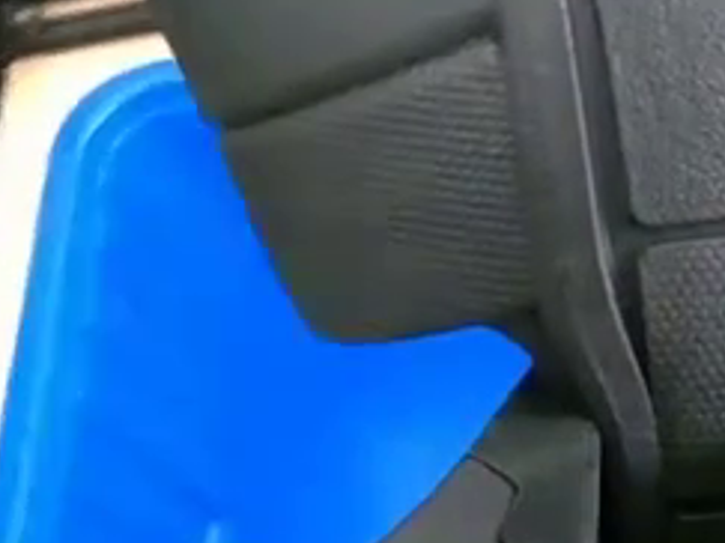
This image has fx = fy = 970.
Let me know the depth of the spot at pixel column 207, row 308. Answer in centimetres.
49.0 centimetres.

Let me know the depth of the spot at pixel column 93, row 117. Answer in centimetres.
42.5 centimetres.

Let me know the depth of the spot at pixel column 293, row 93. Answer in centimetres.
8.9 centimetres.

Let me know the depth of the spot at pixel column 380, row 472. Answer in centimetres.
53.5 centimetres.

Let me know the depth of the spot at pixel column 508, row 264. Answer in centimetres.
8.6 centimetres.

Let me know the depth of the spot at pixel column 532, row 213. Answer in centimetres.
8.3 centimetres.

